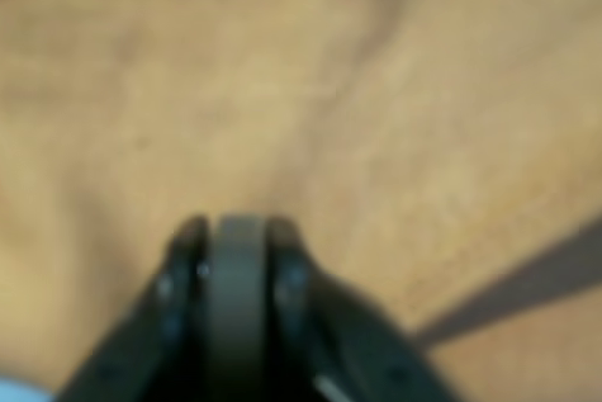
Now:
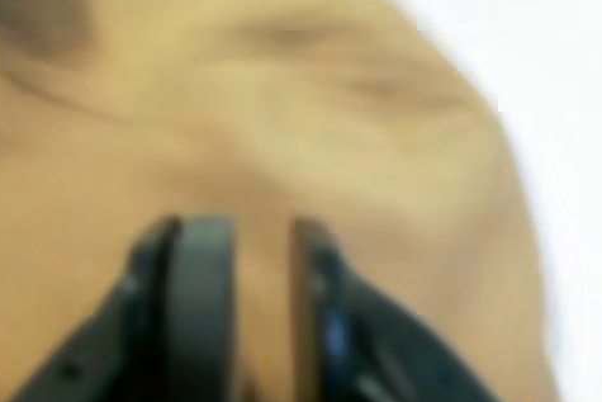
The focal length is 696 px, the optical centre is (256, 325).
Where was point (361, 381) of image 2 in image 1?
on the gripper
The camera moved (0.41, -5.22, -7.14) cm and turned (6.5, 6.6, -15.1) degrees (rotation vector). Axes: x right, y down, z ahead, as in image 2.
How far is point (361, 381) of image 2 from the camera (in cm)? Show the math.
Match in image 1: it moves with the camera, so can't triangulate
Depth by eye ≈ 8.7 cm
